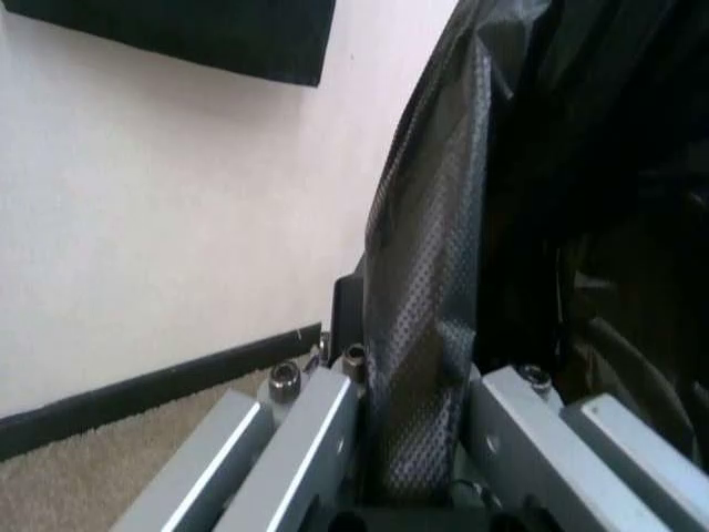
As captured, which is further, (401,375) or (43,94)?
(43,94)

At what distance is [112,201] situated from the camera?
406 millimetres

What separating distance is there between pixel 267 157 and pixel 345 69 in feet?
0.49

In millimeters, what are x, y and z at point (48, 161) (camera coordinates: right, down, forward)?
(-302, -79, 353)

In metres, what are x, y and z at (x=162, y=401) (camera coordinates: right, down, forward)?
(-0.301, 0.159, 0.566)

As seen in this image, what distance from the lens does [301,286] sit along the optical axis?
26.40 inches

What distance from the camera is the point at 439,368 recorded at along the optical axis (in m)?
0.08

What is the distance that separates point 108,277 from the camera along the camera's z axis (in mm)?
441

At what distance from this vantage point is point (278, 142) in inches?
20.04

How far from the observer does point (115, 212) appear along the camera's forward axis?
1.360 ft

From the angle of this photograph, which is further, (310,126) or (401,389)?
(310,126)

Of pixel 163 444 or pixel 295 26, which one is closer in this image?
pixel 295 26

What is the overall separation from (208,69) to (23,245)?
0.782 ft

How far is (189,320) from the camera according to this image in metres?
0.55

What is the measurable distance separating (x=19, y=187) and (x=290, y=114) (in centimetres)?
30.3

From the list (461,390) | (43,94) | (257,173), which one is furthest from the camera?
(257,173)

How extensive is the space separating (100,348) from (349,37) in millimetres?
465

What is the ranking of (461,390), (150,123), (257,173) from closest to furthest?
(461,390) → (150,123) → (257,173)

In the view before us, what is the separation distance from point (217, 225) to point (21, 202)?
0.21 metres

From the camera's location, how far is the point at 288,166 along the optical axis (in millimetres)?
536

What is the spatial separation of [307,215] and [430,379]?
537 mm

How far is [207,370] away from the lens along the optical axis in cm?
60.7

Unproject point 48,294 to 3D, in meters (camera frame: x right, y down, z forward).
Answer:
(-0.346, 0.022, 0.405)
